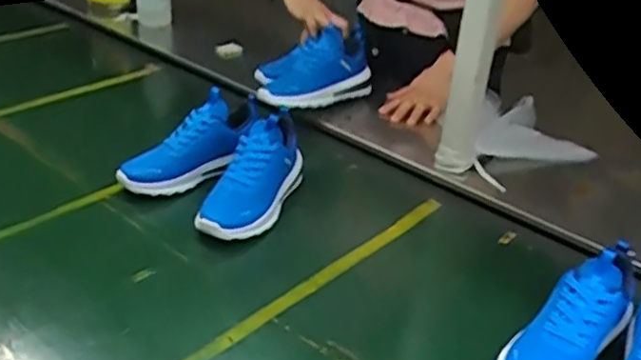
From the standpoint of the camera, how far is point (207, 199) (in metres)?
0.89

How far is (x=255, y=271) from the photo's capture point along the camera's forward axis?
0.87 meters

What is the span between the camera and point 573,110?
1444 millimetres

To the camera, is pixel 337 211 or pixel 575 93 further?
pixel 575 93

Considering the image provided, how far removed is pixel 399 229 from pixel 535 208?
10.16 inches

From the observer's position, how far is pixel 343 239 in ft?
3.40

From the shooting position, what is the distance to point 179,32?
160.8 centimetres

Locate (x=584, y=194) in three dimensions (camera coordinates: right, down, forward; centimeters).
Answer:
(41.3, 2.3, 104.8)

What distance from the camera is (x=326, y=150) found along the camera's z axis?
1.08 metres

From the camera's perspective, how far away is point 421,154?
51.02 inches

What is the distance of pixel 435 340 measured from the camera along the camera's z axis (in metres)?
1.20

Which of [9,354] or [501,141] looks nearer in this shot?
[9,354]

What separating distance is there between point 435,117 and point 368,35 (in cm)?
20.6

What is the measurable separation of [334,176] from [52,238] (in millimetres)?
424

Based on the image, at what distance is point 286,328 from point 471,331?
0.55m

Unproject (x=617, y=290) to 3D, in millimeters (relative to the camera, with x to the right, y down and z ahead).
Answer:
(317, 118, 714)

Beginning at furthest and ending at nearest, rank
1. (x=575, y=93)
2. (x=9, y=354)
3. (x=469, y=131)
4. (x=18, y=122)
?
1. (x=575, y=93)
2. (x=18, y=122)
3. (x=469, y=131)
4. (x=9, y=354)

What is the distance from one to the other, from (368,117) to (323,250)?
0.33 m

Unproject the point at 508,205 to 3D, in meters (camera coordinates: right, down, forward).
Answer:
(0.296, 0.040, 1.057)

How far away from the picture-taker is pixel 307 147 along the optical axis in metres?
1.04

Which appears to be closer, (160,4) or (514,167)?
(514,167)

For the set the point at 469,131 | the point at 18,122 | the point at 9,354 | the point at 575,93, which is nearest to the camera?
the point at 9,354

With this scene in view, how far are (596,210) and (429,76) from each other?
0.36m
